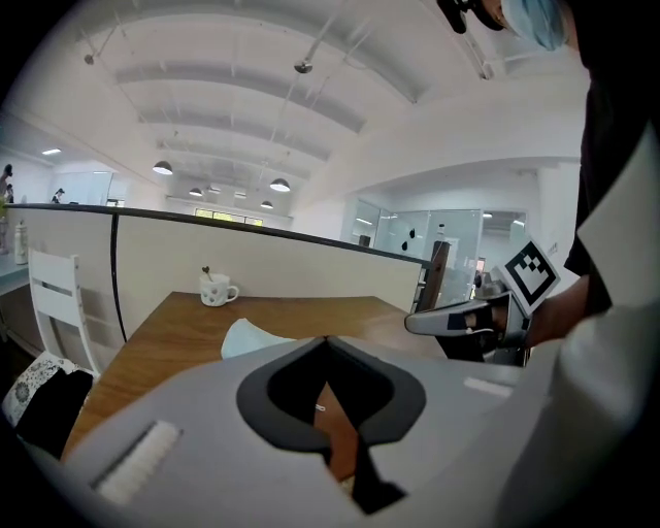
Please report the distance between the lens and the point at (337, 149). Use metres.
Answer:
Roughly 3.72 metres.
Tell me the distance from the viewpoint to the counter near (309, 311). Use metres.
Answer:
0.56 metres.
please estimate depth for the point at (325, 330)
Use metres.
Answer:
0.45 metres from the camera.
